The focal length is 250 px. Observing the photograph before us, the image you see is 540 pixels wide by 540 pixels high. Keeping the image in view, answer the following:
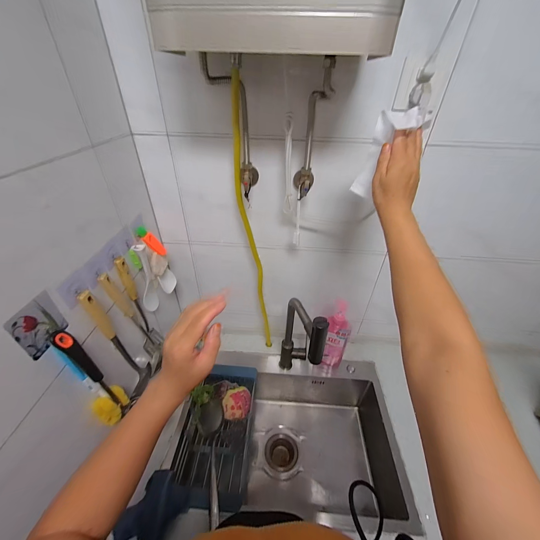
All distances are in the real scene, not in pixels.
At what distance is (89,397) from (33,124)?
0.482m

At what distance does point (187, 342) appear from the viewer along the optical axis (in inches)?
11.78

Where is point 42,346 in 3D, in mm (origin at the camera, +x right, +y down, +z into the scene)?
(-359, 121, 395)

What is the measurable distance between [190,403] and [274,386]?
31.2 cm

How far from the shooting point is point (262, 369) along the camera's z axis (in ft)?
3.191

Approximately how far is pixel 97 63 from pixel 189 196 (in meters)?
0.310

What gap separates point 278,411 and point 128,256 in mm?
759

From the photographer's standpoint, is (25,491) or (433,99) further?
(433,99)

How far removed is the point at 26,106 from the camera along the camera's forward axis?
36.3cm

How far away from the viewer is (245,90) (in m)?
0.508

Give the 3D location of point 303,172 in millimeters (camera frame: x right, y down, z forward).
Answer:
(77, -226, 581)

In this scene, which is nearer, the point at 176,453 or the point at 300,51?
the point at 300,51

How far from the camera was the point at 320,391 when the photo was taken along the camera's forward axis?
37.60 inches

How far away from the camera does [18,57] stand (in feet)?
1.147

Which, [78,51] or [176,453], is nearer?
[78,51]

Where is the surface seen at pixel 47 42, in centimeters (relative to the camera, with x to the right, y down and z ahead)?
(-34.5, -35.2, 38.8)

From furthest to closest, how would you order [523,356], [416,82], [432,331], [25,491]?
1. [523,356]
2. [416,82]
3. [25,491]
4. [432,331]

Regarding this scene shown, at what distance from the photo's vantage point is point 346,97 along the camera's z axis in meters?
0.528

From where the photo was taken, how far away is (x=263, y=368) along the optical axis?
96.6cm

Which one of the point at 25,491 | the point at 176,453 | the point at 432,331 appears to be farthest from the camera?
the point at 176,453

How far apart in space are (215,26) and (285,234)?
18.18 inches

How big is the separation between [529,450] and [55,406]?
1.173m

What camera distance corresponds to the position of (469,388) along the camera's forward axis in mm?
233
